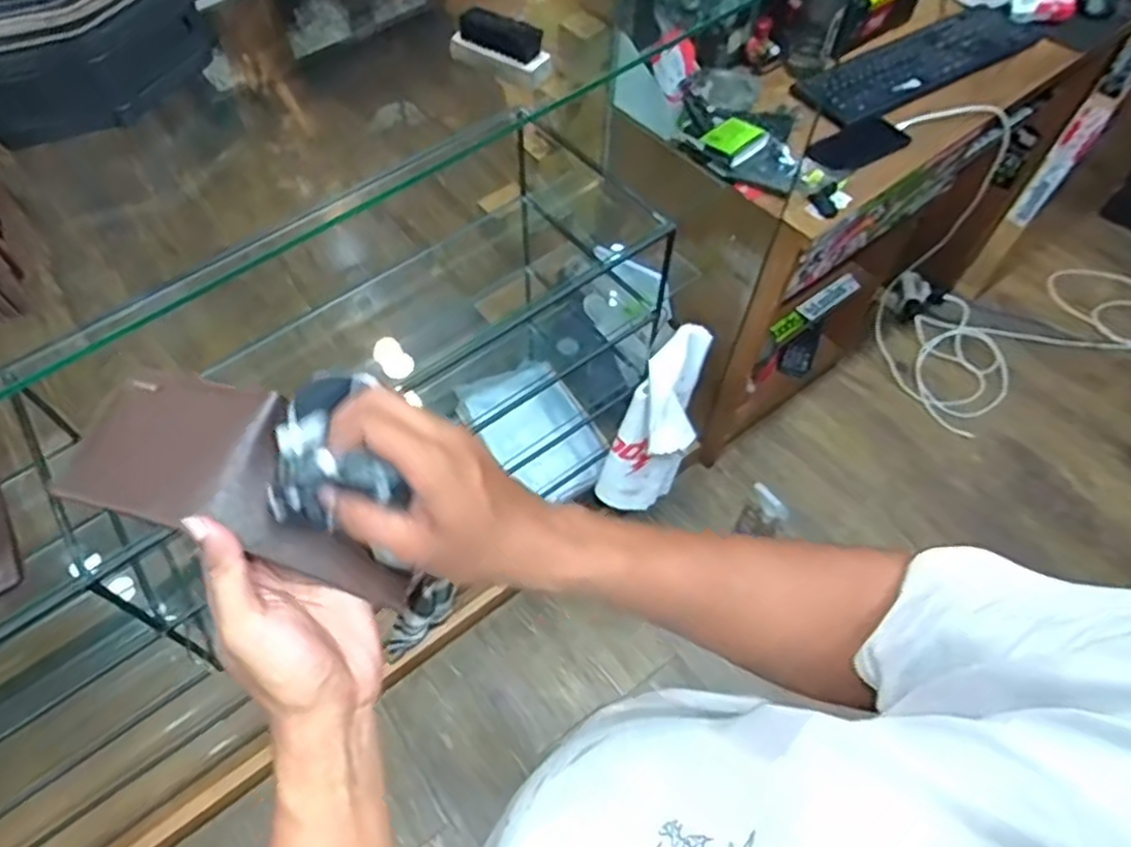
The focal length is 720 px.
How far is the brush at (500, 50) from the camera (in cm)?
66.1
